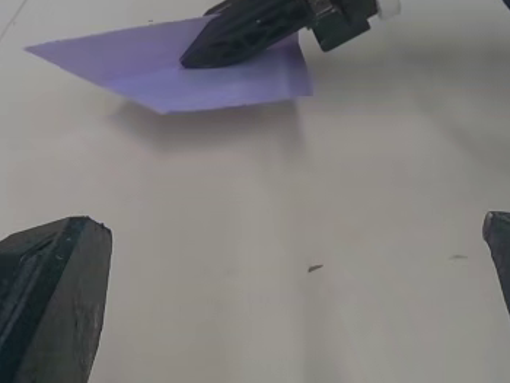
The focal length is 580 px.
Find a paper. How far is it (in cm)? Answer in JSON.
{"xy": [146, 73], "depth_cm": 31.7}
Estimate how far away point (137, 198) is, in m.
0.28
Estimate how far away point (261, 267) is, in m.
0.24
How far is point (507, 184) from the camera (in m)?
0.26
